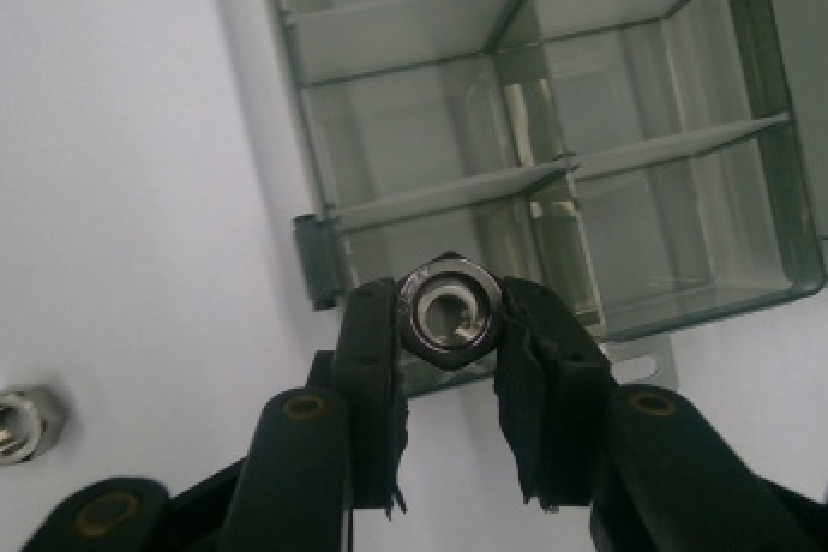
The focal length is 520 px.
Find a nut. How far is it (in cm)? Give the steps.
Position in the image: (15, 421)
Edge pixels: (7, 392), (24, 460)
Apparent span = √((24 - 7)² + (460 - 392)²) = 70 px
True span ≈ 2.0 cm
Depth = focal length × true span / apparent span = 520 × 2.0 / 70 = 14.9 cm
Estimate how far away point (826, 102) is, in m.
0.18
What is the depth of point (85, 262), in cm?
16.2
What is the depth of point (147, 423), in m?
0.17
